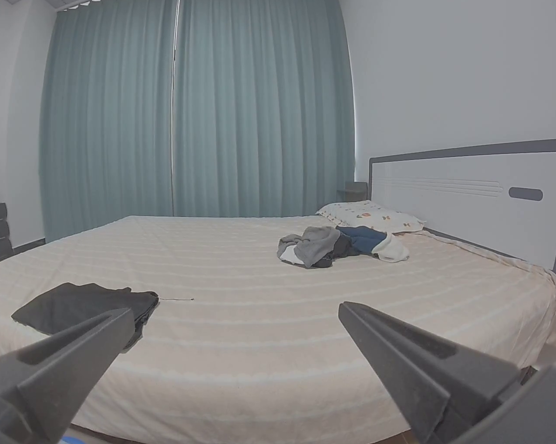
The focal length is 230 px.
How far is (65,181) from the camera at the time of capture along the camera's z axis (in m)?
1.642

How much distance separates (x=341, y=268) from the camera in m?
0.794

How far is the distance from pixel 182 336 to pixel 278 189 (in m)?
1.724

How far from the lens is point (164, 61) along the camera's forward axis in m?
1.604

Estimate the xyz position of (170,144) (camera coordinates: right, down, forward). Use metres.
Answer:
(-0.949, -0.691, 1.788)

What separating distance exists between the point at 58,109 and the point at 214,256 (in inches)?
97.40

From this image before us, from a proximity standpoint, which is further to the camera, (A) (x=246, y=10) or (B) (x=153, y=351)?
(A) (x=246, y=10)

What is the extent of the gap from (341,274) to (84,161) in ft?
7.871

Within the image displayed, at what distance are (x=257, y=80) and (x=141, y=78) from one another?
44.14 inches

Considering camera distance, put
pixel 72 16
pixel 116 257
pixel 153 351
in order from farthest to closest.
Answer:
pixel 72 16 > pixel 116 257 > pixel 153 351

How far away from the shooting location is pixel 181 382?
30.9 cm

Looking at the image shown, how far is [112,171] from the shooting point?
1.728m

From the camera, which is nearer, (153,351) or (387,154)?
(153,351)

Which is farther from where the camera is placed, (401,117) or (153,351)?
(401,117)

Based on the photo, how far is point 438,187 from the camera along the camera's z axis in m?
1.124

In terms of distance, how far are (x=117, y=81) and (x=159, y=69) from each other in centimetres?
45.1

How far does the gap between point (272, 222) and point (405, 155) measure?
0.991 meters

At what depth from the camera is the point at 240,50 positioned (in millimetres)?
1713

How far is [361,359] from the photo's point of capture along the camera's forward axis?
0.378m

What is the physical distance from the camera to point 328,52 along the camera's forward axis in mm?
1837

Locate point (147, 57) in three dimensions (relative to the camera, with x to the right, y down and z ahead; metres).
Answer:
(-1.182, -1.573, 1.563)

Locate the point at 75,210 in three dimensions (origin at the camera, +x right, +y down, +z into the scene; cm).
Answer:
(-205.3, -6.7, 172.5)

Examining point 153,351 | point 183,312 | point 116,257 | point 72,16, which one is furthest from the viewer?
point 72,16
